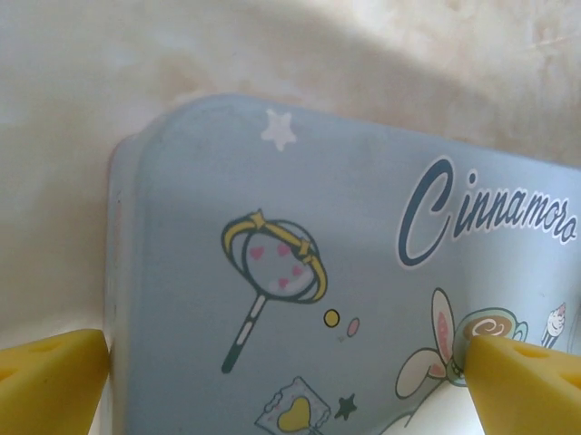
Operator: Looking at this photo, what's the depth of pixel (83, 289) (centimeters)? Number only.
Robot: 11.2
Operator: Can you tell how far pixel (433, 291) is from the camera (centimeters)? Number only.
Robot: 8.9
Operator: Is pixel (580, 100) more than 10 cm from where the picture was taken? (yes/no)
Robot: yes
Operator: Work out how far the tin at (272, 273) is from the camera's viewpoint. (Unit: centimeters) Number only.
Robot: 7.1
